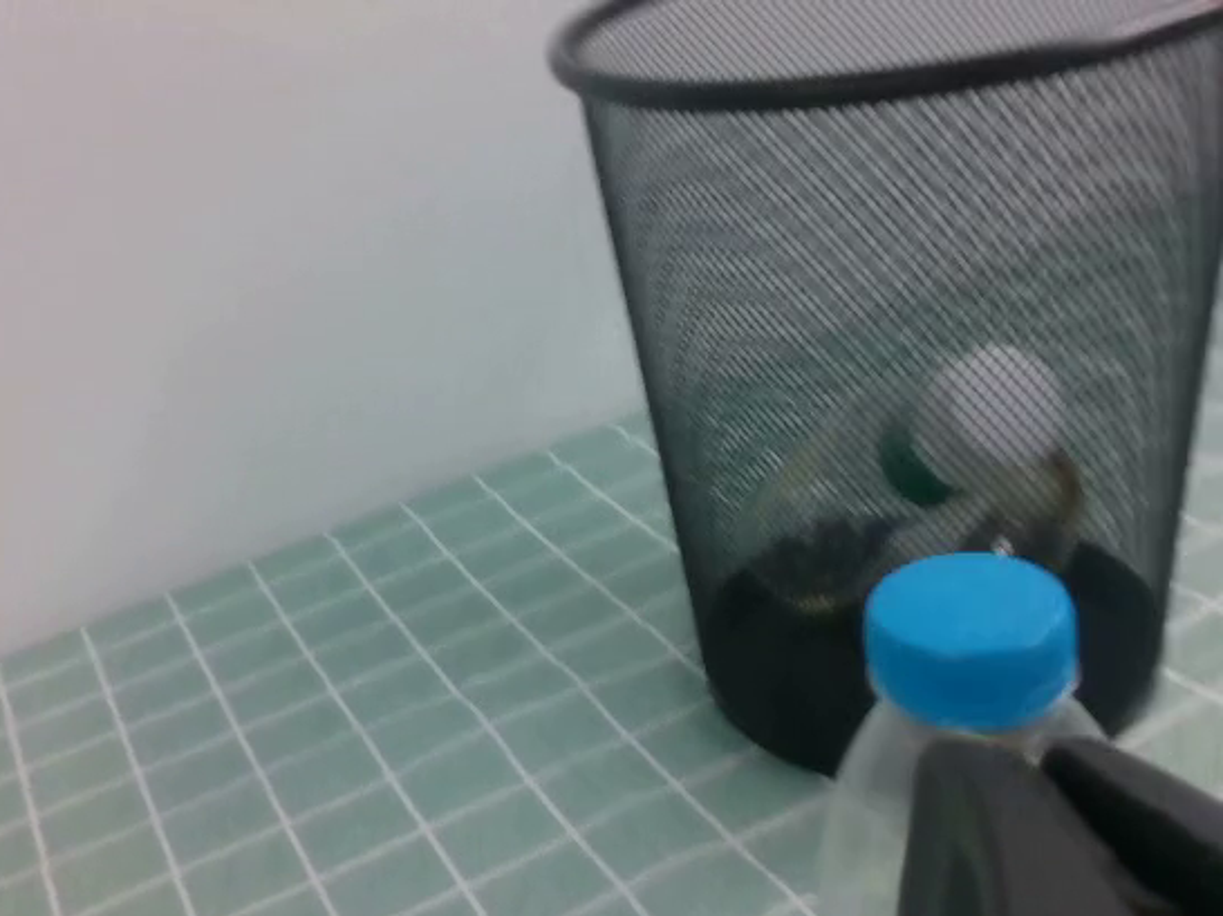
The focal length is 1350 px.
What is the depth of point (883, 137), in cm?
36.8
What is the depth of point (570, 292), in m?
0.777
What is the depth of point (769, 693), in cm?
51.9
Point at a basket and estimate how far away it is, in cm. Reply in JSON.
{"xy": [910, 337], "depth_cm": 40.0}
